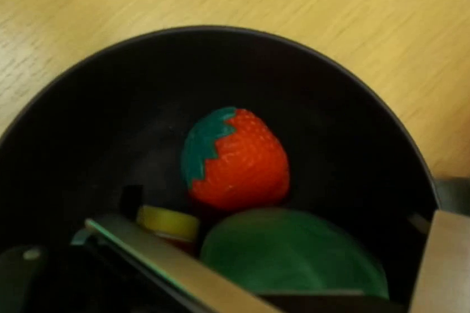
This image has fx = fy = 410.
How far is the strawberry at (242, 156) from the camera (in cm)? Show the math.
Real size ≈ 4.7 cm
Opposite edges: (180, 168), (283, 149)
Size in pixels = √((283 − 180)² + (168 − 149)²) = 105 px
Distance from the camera = focal length × real size ÷ size in pixels = 410 × 4.7 ÷ 105 = 18.4 cm
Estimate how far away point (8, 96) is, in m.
0.200
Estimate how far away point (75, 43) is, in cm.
20.3
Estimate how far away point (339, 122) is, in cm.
16.8
